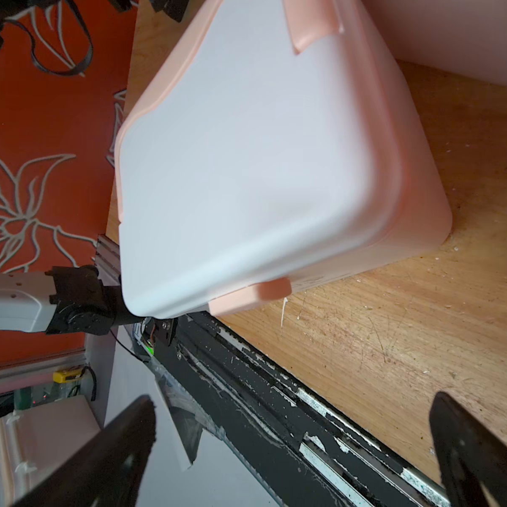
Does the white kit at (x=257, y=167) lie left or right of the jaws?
left
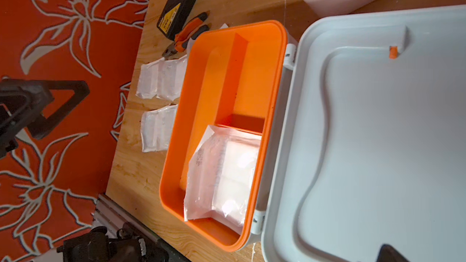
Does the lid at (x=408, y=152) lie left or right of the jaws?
right
